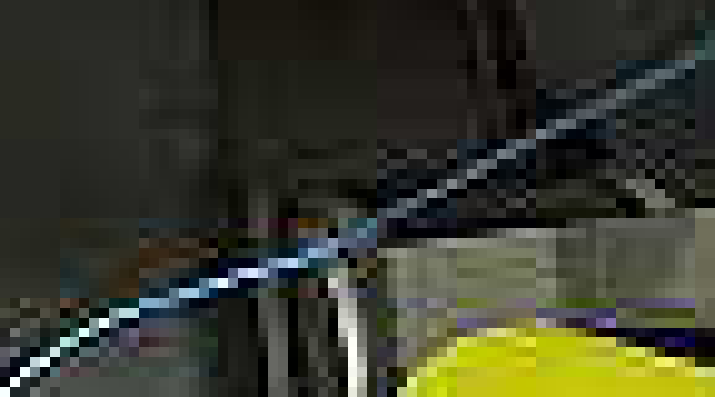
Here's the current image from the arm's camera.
Along the camera's viewing axis, the surface at 203,34 is 43.6 centimeters out.
Along the camera's viewing axis, the surface at 94,14 is 41.8 centimeters out.
Along the camera's viewing axis, the surface at 302,372 is 37.9 centimeters out.
Along the camera's viewing axis, the surface at 64,302 is 38.2 centimeters out.
Along the camera's viewing axis, the surface at 590,233 is 27.6 centimeters out.
Along the camera's viewing axis, the surface at 561,233 is 28.2 centimeters out.
The actual distance between the surface at 203,34 and the surface at 302,372 is close to 17.2 centimeters.
The estimated depth of the surface at 551,94 from the camera is 53.0 centimeters.
